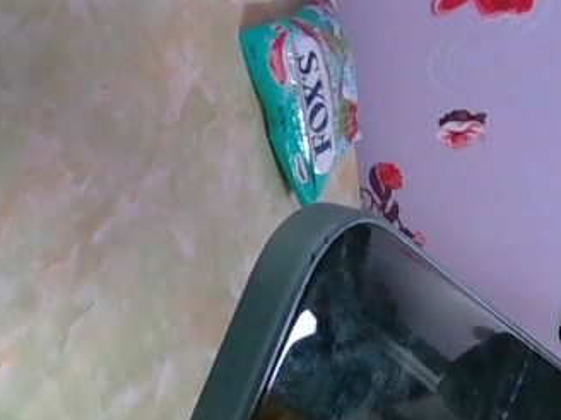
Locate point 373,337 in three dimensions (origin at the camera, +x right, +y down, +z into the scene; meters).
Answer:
(0.013, 0.018, 0.096)

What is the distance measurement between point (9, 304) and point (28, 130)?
6.9 centimetres

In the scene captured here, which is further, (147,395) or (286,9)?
(286,9)

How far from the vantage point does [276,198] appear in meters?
0.483

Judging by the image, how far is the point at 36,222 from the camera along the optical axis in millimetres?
262

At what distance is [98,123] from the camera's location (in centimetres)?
30.2

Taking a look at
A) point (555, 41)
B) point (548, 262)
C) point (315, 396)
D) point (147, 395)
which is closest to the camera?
point (315, 396)

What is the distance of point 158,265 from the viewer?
0.341m

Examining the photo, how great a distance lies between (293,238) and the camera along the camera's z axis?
0.082 meters

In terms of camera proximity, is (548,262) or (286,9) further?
(548,262)

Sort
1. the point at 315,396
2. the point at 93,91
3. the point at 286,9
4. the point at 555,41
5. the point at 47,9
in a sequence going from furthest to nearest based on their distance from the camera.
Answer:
the point at 555,41
the point at 286,9
the point at 93,91
the point at 47,9
the point at 315,396

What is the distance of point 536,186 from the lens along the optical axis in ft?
2.106

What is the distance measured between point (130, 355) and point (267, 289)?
0.833 feet

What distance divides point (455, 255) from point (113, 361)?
46.2 cm

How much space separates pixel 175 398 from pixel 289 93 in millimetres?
219

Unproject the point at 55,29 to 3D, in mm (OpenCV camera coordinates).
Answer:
(-95, -76, 279)

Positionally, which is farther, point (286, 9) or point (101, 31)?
point (286, 9)

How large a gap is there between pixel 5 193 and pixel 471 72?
1.598 ft

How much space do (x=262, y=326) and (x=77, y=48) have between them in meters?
0.246

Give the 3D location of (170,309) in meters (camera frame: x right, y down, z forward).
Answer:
(-0.058, 0.053, 0.349)

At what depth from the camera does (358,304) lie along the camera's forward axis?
0.090m

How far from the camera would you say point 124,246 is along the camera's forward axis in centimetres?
31.5

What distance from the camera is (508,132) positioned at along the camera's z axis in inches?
25.05
